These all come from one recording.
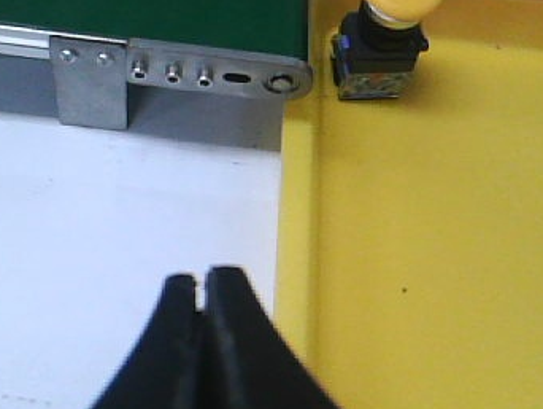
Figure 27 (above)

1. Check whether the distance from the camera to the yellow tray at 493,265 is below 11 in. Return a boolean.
false
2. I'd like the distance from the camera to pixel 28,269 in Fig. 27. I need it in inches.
Pixel 28,269 in Fig. 27 is at a depth of 13 in.
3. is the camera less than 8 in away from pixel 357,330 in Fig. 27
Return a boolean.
false
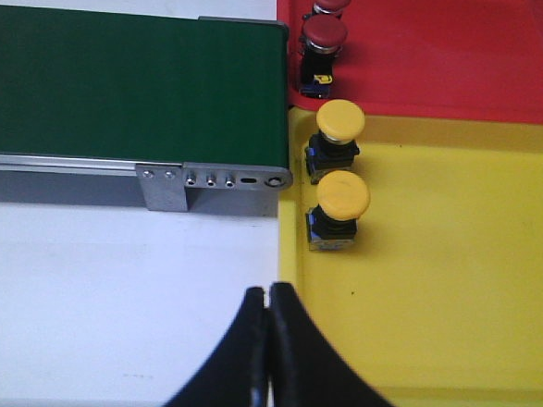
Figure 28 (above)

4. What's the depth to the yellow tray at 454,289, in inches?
From the lens, the yellow tray at 454,289 is about 14 in away.
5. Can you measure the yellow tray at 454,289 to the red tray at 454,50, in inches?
Measured point to point, the yellow tray at 454,289 and the red tray at 454,50 are 11 in apart.
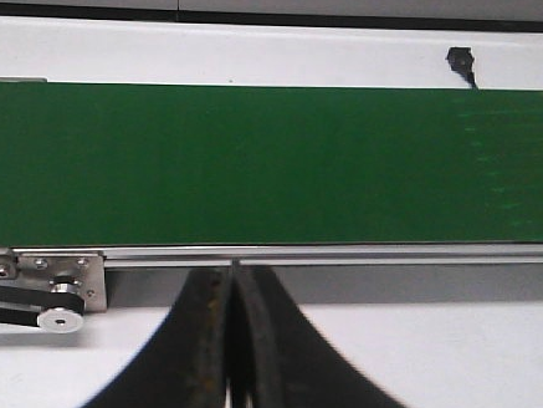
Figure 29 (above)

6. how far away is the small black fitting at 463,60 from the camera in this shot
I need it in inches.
The camera is separated from the small black fitting at 463,60 by 24 in.
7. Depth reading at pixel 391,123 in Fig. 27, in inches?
Seen from the camera, pixel 391,123 in Fig. 27 lies at a depth of 16 in.
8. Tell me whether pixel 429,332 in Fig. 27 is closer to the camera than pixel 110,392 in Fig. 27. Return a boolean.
false
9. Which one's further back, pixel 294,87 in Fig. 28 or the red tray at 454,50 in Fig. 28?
Of the two, pixel 294,87 in Fig. 28 and the red tray at 454,50 in Fig. 28, the farther is the red tray at 454,50 in Fig. 28.
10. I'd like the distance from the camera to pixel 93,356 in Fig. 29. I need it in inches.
Looking through the camera, pixel 93,356 in Fig. 29 is about 15 in away.
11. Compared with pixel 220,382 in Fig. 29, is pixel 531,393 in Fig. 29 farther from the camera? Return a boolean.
true
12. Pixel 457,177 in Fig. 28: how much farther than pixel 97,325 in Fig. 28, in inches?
Behind pixel 97,325 in Fig. 28, at a greater camera distance, sits pixel 457,177 in Fig. 28, by 3 in.
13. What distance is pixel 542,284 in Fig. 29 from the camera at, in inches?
From where the picture was taken, pixel 542,284 in Fig. 29 is about 19 in away.
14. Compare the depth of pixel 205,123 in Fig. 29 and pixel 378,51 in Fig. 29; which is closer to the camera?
Of pixel 205,123 in Fig. 29 and pixel 378,51 in Fig. 29, the shallower in depth is pixel 205,123 in Fig. 29.
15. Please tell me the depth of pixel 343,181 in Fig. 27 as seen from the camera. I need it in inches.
Pixel 343,181 in Fig. 27 has a depth from the camera of 15 in.
